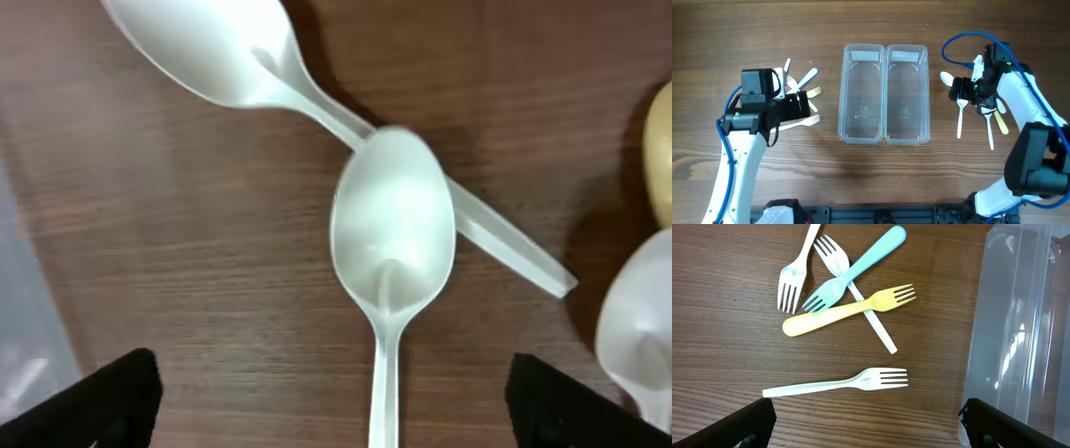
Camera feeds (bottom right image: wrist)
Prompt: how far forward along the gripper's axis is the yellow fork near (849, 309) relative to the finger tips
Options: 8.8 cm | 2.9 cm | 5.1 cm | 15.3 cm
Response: 15.3 cm

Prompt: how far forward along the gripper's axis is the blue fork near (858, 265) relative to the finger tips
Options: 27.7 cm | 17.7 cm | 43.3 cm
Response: 17.7 cm

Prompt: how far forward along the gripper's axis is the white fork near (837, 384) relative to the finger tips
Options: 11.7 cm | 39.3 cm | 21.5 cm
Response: 11.7 cm

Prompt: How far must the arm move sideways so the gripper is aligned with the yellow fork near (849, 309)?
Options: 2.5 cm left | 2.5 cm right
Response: 2.5 cm left

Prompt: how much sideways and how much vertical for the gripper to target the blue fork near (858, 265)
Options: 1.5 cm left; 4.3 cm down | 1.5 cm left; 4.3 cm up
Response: 1.5 cm left; 4.3 cm up

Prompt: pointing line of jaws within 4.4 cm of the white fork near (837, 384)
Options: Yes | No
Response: No

